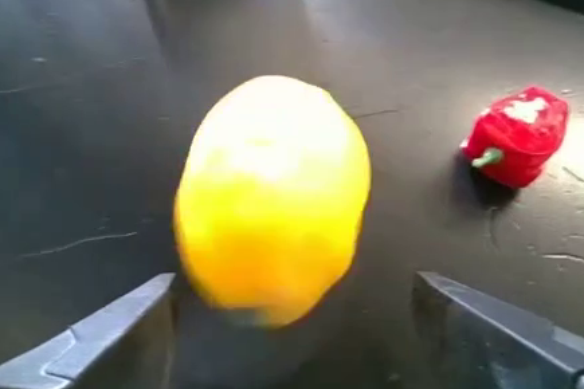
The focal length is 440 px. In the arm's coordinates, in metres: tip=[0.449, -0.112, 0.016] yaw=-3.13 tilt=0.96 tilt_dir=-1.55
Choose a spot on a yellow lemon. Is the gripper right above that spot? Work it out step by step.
Yellow lemon: pixel (273, 188)
Going straight down, the gripper lands at: (306, 292)
Gap right in the picture ~ -0.008 m
Gap up in the picture ~ 0.010 m
Picture right, in the arm's axes = (cos(yaw), sin(yaw)) = (cos(-3.13), sin(-3.13)) = (-1.000, -0.012)
Picture up, in the arm's axes = (-sin(yaw), cos(yaw)) = (0.012, -1.000)
Move = gap right * picture right + gap up * picture up = -0.008 * (-1.000, -0.012) + 0.010 * (0.012, -1.000) = (0.008, -0.010) m
Target = tip + move = (0.449, -0.112) + (0.008, -0.010) = (0.457, -0.122) m
Length of the move = sqrt(0.008**2 + (-0.010)**2) = 0.013 m
Lined up (within 0.02 m)? 0.013 < 0.02, so yes
